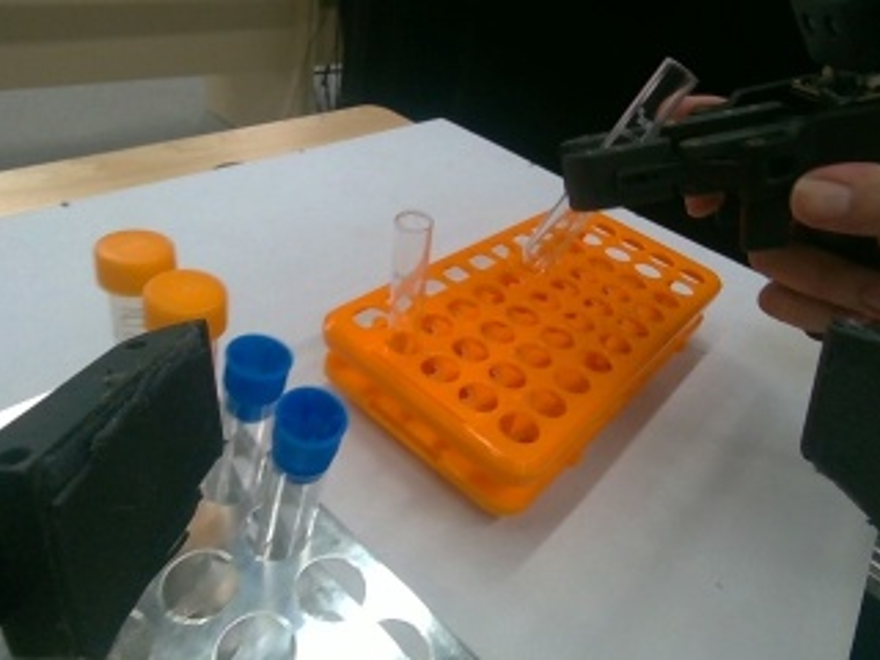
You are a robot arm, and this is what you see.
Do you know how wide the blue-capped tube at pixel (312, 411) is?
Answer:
Approximately 13 mm
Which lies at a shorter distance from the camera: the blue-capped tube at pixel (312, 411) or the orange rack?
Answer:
The blue-capped tube
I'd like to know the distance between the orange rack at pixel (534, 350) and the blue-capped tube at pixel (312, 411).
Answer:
Approximately 178 mm
